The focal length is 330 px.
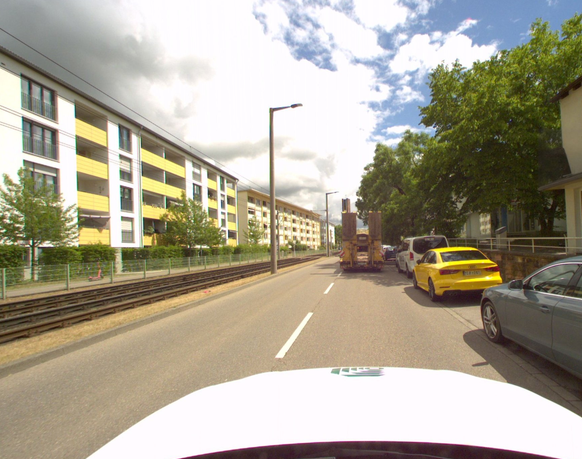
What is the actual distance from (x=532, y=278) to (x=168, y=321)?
6.81 m

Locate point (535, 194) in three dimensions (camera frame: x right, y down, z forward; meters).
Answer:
(14.09, -2.07, 16.53)

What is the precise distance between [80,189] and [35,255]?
27.0 feet

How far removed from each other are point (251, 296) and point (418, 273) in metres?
5.36

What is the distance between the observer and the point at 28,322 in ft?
30.7

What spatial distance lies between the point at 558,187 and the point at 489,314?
998 cm

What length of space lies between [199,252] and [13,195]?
62.1 feet

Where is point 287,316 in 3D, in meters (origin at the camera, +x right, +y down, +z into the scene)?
(-0.02, 1.90, 7.22)

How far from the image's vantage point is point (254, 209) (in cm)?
7821

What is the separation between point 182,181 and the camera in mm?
42884

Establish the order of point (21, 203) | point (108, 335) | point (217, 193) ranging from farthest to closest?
point (217, 193)
point (21, 203)
point (108, 335)

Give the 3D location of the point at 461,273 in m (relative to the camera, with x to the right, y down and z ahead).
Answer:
(4.16, 1.06, 7.26)

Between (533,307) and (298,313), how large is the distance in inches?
195

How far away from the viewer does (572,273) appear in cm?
290

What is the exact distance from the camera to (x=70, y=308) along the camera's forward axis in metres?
10.7

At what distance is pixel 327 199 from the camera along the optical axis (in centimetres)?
4901

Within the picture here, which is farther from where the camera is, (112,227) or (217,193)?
(217,193)

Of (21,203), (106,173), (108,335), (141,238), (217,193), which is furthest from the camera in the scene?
(217,193)

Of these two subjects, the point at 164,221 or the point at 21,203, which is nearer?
the point at 21,203

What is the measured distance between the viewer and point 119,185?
32.3 metres

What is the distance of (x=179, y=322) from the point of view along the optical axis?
7263 millimetres

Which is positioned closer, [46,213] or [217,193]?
[46,213]

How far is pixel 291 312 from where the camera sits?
7577 millimetres
